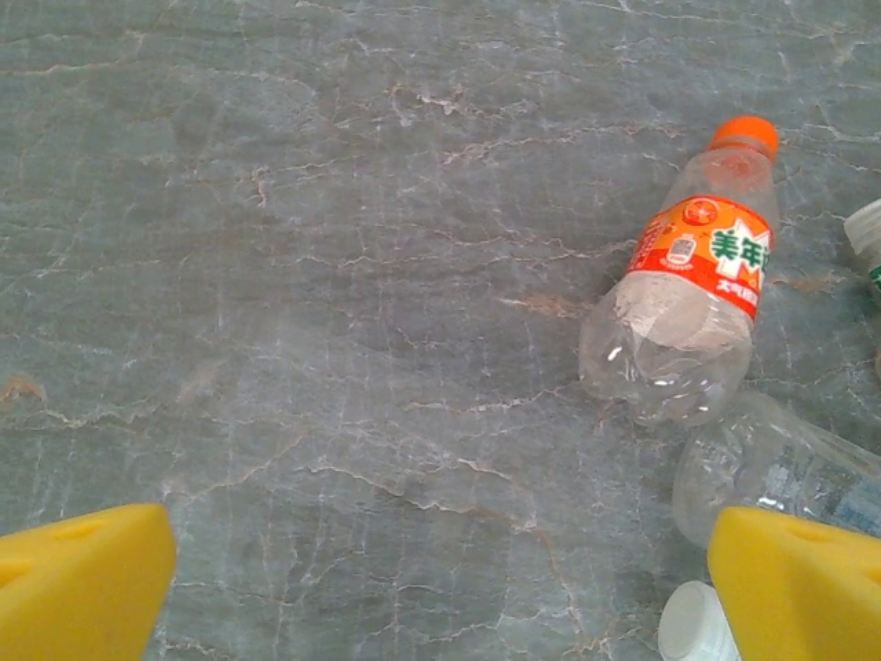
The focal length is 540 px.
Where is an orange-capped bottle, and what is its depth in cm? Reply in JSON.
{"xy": [688, 296], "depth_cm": 20.7}
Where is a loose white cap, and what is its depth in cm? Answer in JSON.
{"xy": [702, 627], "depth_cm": 18.4}
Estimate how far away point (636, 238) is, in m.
0.277
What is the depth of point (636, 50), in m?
0.317
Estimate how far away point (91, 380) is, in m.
0.235
